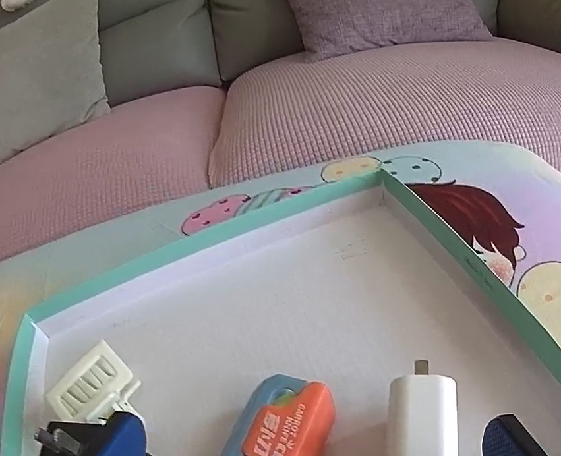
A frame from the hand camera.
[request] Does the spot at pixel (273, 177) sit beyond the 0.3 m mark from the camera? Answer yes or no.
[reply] Yes.
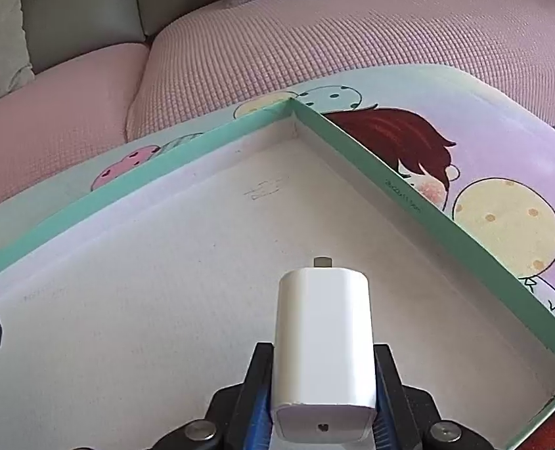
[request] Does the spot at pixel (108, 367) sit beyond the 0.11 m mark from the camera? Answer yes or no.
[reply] Yes.
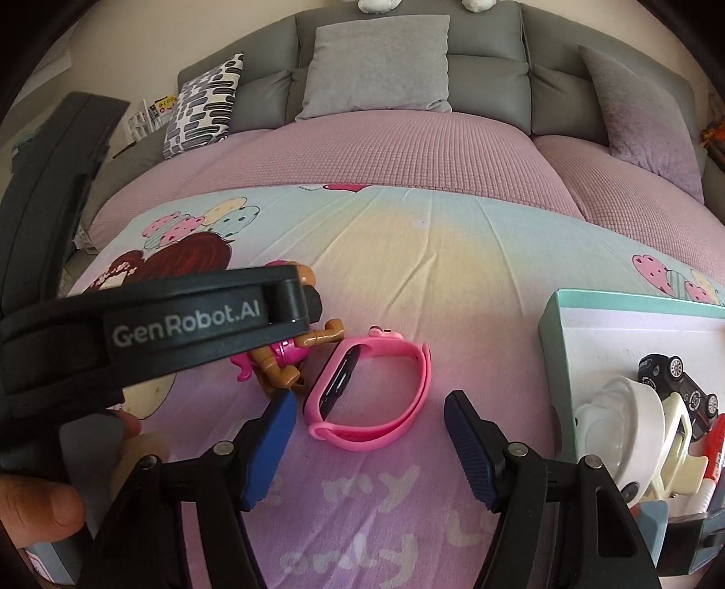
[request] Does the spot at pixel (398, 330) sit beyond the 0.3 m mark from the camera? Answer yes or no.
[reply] No.
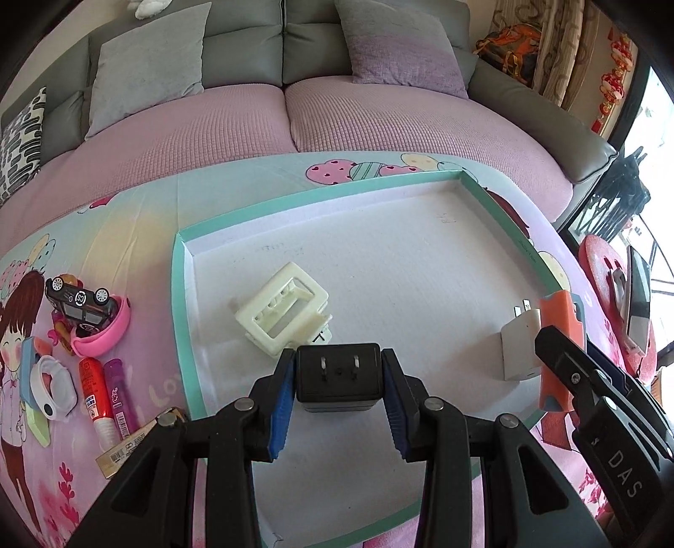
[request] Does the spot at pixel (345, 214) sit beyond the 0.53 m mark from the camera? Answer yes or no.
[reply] No.
